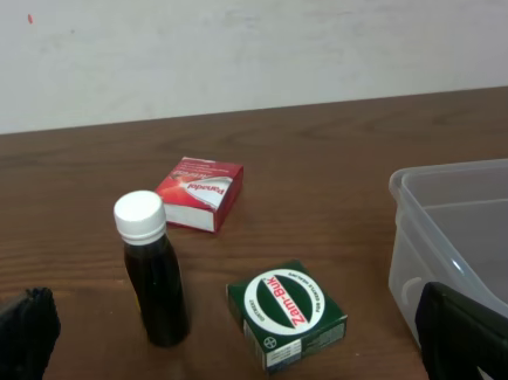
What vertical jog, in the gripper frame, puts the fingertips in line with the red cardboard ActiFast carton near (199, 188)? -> Down: 0.110 m.
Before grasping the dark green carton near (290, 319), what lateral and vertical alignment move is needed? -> Right: 0.042 m; down: 0.127 m.
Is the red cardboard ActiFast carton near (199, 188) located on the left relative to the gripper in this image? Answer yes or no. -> Yes.
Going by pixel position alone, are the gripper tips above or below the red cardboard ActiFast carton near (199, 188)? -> Below.
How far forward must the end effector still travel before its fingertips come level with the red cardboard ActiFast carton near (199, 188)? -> 0.258 m.
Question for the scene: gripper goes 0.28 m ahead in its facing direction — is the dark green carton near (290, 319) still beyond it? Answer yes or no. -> No.
